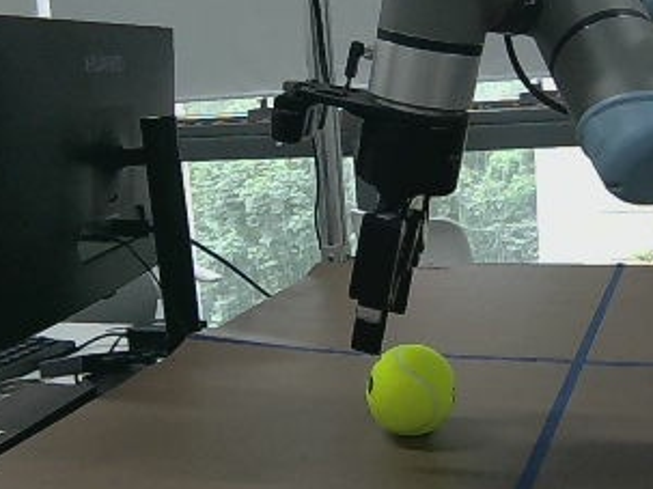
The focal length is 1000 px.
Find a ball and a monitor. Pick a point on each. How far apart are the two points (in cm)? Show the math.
Ball: pixel (410, 395), depth ≈ 72.7 cm
Monitor: pixel (70, 128), depth ≈ 106.8 cm
Offset in the image plane ≈ 40.8 cm
Depth offset = 106.8 - 72.7 = 34.1 cm
Straight-line distance = sqrt(offset in the image plane^2 + depth offset^2) = sqrt(40.8^2 + 34.1^2) = 53.2 cm
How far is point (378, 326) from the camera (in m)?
0.682
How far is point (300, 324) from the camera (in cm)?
107.0
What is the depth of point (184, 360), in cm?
97.0
